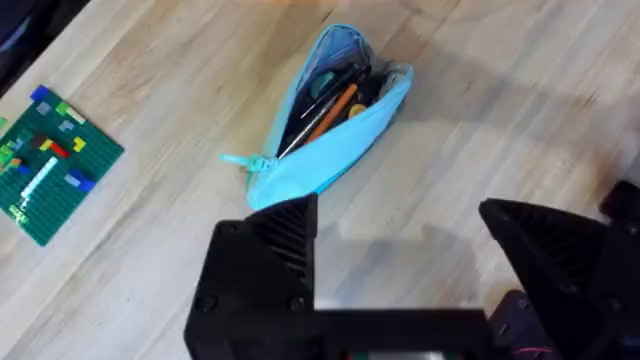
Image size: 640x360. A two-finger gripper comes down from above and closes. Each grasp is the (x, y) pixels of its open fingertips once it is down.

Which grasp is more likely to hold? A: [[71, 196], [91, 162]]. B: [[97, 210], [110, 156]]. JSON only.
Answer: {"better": "A", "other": "misses"}

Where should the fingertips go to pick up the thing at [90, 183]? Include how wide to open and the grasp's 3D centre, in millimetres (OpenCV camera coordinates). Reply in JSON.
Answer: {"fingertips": [[71, 190], [90, 168]], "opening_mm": 37, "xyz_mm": [-312, -6, 481]}

